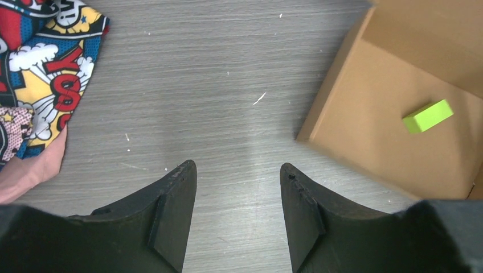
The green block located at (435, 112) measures 1.1 inches across.
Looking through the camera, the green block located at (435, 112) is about 13.0 inches away.
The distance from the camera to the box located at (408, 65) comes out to 14.0 inches.
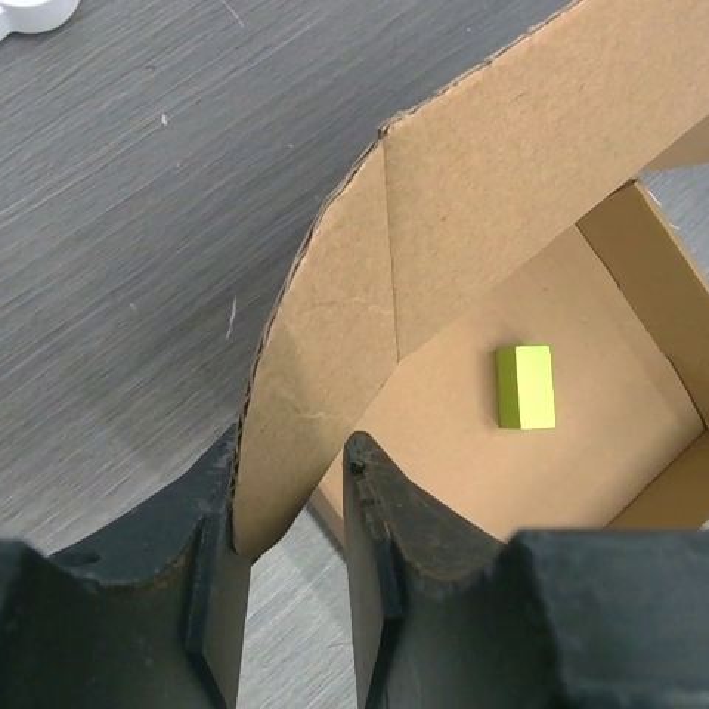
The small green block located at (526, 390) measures 1.3 inches across.
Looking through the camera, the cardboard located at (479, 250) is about 5.1 inches away.
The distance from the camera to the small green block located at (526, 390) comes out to 15.1 inches.
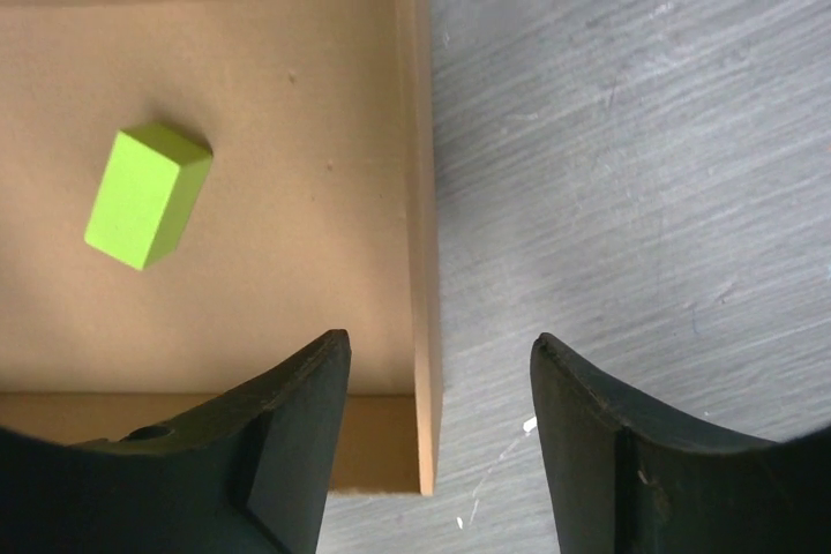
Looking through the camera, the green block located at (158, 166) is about 7.1 inches away.
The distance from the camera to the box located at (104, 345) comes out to 9.6 inches.
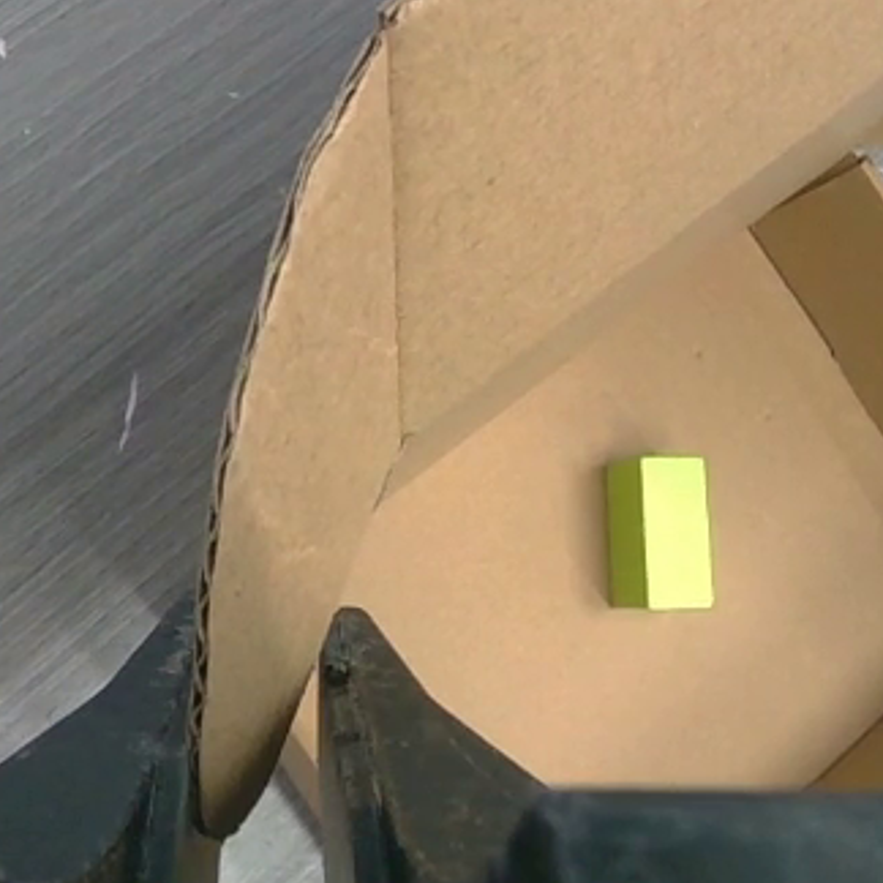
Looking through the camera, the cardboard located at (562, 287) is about 5.0 inches away.
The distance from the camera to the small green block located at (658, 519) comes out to 15.3 inches.
